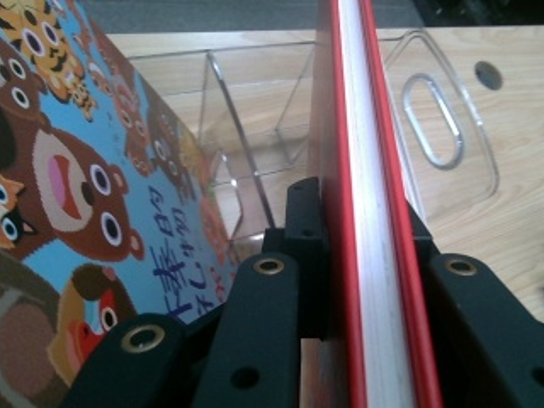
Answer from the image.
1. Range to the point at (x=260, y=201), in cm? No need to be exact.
21 cm
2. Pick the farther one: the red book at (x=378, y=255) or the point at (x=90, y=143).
the point at (x=90, y=143)
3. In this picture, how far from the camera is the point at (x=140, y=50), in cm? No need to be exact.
38 cm
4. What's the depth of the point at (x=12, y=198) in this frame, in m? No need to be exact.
0.09 m
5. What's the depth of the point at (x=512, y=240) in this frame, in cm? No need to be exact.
41 cm
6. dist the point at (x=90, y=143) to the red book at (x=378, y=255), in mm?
111 mm
